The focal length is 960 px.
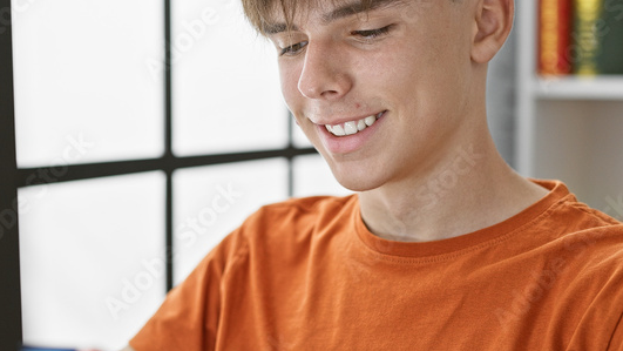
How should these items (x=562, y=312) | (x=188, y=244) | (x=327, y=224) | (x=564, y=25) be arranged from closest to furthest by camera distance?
(x=562, y=312), (x=327, y=224), (x=188, y=244), (x=564, y=25)

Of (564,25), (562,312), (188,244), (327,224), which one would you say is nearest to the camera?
(562,312)

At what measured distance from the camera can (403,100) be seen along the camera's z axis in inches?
37.7

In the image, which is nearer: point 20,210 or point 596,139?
point 20,210

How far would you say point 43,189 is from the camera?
1310mm

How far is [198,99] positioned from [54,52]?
1.19 feet

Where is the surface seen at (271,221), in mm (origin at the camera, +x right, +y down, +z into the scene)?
(-50, 57, 1195)

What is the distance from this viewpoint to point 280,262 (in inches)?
44.9

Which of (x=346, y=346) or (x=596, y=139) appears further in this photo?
(x=596, y=139)

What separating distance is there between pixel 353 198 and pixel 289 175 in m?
0.75

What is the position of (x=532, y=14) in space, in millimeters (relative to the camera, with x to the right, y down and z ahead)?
(499, -364, 2189)

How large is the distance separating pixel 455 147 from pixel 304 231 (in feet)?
0.78

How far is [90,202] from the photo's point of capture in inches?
55.5

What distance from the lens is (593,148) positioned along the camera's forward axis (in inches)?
93.4

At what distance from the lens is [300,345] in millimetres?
1036

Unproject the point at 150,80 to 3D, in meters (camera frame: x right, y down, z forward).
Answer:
(-0.26, -0.15, 1.52)

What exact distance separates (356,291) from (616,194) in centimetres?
148

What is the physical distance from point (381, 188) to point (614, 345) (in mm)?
315

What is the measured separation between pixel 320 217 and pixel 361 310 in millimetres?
192

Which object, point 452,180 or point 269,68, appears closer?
point 452,180

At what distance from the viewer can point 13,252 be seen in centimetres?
38

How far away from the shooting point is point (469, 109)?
103 cm

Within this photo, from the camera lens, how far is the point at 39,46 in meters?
1.31
